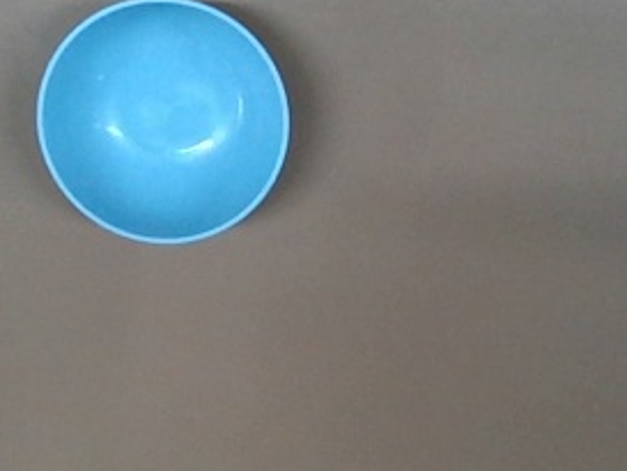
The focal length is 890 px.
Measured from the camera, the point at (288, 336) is 58 cm away.
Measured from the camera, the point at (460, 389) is 60 cm away.
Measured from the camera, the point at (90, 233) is 55 cm away.
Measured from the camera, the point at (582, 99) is 53 cm away.
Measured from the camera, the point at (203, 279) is 56 cm away.
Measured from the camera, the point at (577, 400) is 60 cm away.
